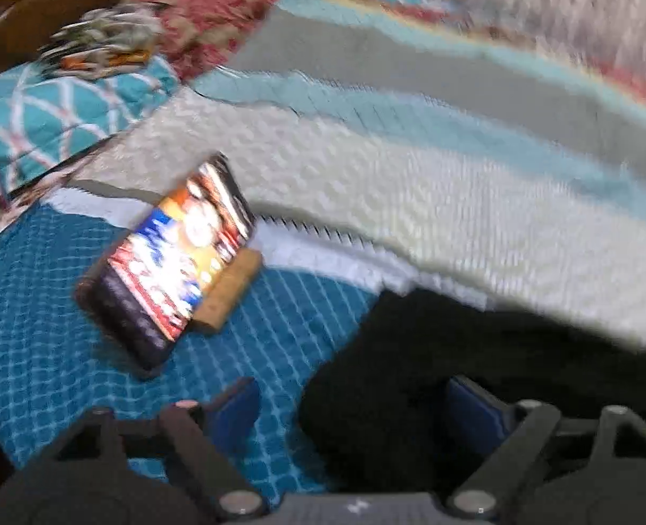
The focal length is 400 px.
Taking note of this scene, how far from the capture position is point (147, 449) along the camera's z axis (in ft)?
0.264

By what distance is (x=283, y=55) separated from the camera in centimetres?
64.8

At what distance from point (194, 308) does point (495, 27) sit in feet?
3.497

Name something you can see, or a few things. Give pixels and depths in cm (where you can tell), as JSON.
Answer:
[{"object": "phone", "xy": [170, 266], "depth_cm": 24.5}, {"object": "teal patterned pillow", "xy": [23, 122]}, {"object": "small cork-coloured block", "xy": [231, 293], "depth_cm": 27.6}, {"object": "blue dotted bedspread", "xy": [44, 346], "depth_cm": 23.1}, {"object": "red floral cover", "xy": [220, 5], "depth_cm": 69.9}, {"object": "black pants", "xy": [534, 367]}]

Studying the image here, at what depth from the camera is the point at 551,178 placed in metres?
0.480

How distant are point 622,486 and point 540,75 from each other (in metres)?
0.784

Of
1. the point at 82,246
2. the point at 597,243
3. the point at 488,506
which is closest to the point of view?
the point at 488,506

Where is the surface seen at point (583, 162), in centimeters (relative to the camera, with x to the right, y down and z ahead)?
(39.0, -16.1, 49.4)

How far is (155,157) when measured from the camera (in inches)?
17.64

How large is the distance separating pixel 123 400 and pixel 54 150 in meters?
0.426

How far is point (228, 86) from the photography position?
61.0cm

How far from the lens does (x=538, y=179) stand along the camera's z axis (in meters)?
0.475

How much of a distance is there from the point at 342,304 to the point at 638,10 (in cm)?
141.6

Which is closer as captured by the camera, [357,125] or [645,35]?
[357,125]

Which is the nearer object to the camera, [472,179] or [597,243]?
[597,243]

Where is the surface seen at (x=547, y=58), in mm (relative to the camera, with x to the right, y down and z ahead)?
(458, -444, 657)

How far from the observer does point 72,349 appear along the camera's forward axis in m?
0.231

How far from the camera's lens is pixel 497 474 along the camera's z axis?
6.1 centimetres
